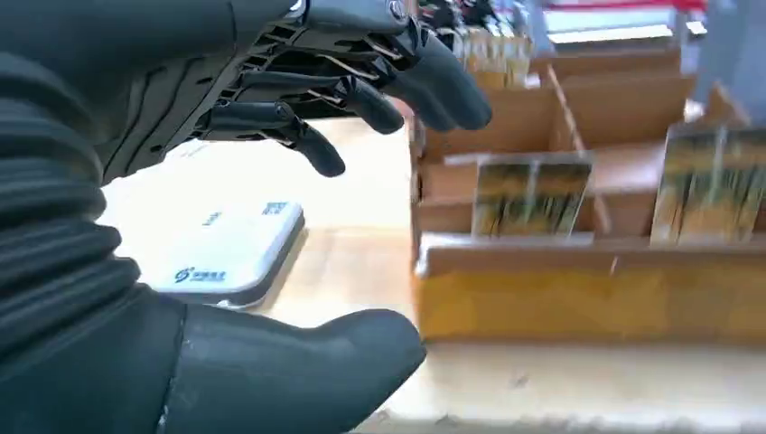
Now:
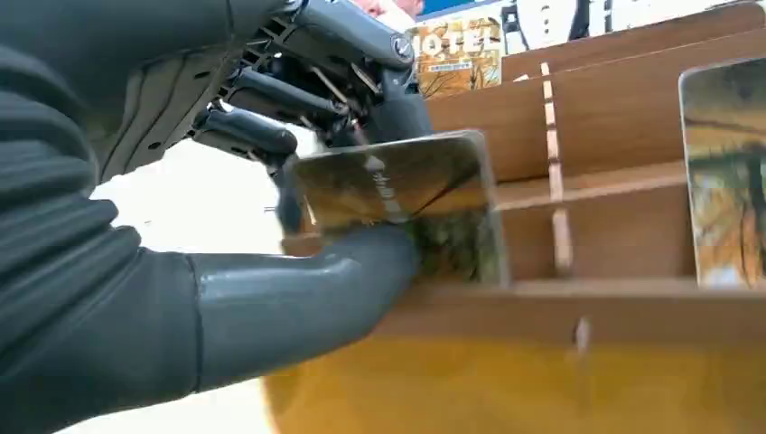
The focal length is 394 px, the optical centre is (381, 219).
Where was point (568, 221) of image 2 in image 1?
[605, 207]
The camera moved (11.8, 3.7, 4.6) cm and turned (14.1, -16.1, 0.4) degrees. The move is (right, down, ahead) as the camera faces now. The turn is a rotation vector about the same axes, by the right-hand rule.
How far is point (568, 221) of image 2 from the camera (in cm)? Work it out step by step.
Same point in image 1: (605, 207)
Lens distortion: small
Without the rotation = (605, 207) rotated by (-14.1, 16.1, -0.4) degrees = (795, 313)
Disparity in x = 795 − 568 = 227 px
Pixels from centre = 795 − 381 = 414 px
Depth = (focal length × move right − pixels from centre × move ahead) ÷ disparity = (394 × 11.8 − 414 × 4.6) ÷ 227 = (4649.2 − 1904.4) ÷ 227 = 2744.8 ÷ 227 = 12.1 cm
